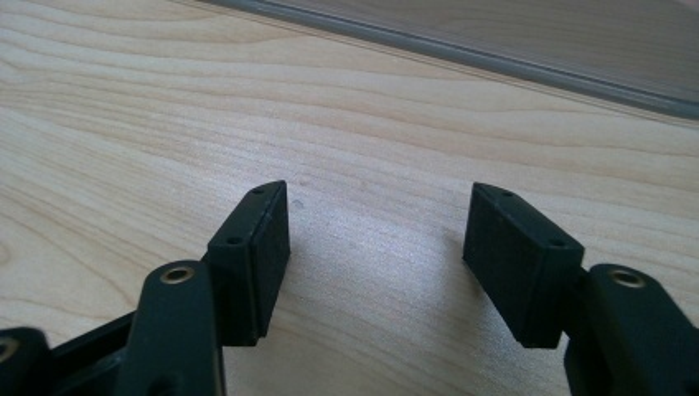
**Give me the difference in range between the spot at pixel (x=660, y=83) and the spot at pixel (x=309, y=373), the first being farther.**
around 56 mm

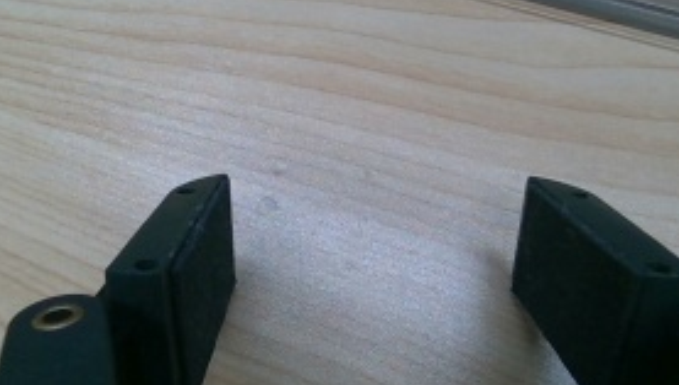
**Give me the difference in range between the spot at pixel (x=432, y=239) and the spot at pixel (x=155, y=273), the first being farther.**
around 51 mm

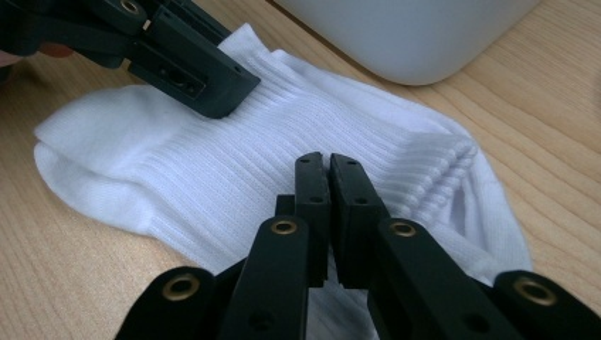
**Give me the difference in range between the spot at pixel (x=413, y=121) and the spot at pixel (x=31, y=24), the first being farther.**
around 44 mm

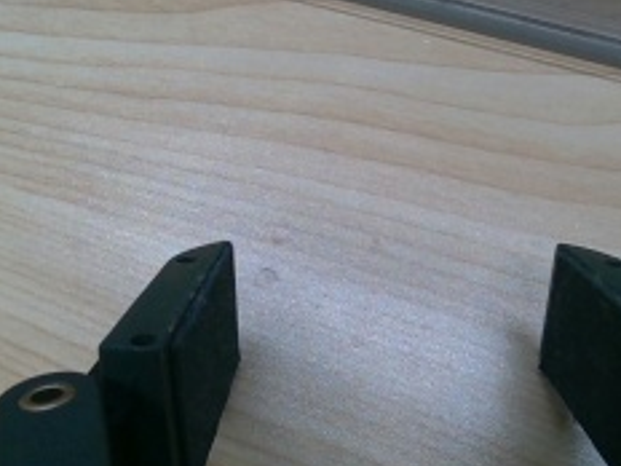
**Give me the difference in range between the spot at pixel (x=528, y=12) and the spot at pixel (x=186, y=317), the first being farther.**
around 85 mm

